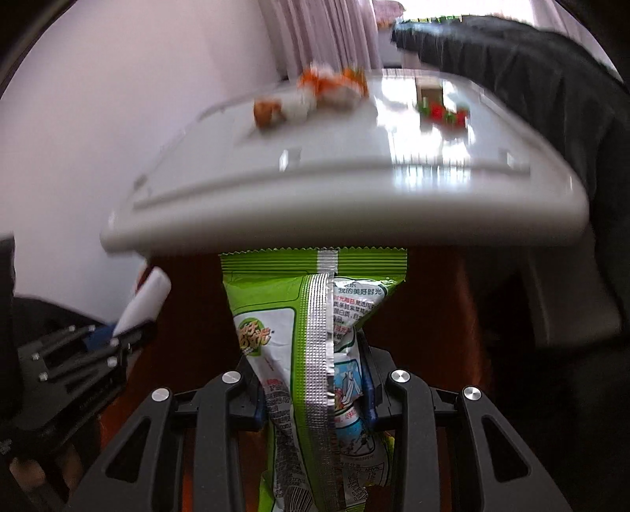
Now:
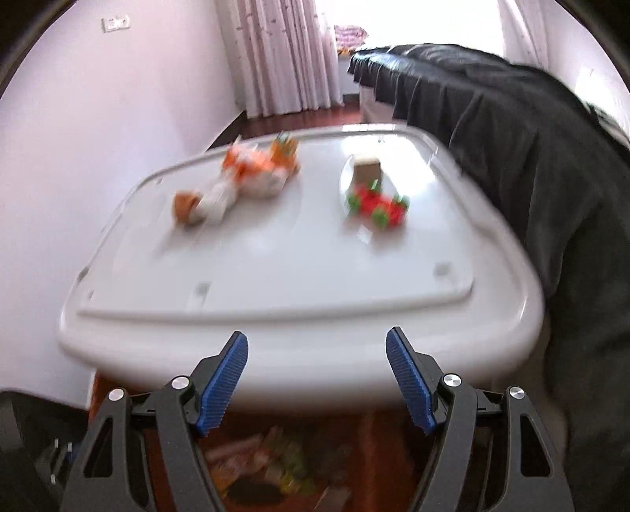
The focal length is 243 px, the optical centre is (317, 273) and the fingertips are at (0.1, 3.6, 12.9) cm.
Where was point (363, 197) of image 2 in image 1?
[432, 106]
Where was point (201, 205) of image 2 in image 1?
[285, 107]
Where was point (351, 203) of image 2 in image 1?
[422, 109]
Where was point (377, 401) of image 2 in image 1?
[476, 232]
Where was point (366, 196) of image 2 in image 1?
[435, 105]
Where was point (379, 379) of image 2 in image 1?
[477, 206]
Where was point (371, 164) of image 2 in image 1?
[435, 89]
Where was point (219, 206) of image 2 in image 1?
[302, 107]
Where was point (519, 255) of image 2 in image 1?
[560, 160]
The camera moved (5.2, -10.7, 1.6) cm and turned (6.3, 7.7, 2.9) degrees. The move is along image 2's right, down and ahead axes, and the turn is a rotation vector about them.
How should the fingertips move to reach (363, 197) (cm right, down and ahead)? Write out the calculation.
Same point in image 1: (432, 106)
Lens distortion: too large to triangulate
Depth by eye: about 24.4 cm
Right of the camera: about 4.8 cm
Down from the camera: about -8.0 cm
Offset = (right, down, depth) - fingertips = (4.8, -8.0, 24.4) - (0.1, 3.6, 12.9) = (4.7, -11.6, 11.5) cm
Between the fingers? no
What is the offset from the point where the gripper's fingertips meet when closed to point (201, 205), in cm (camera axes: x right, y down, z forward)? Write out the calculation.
Same point in image 1: (285, 107)
Lens distortion: too large to triangulate
Depth by eye: about 25.8 cm
Right of the camera: about -13.8 cm
Down from the camera: about -8.0 cm
Offset = (right, down, depth) - fingertips = (-13.8, -8.0, 25.8) - (0.1, 3.6, 12.9) = (-13.9, -11.6, 12.9) cm
Between the fingers? no
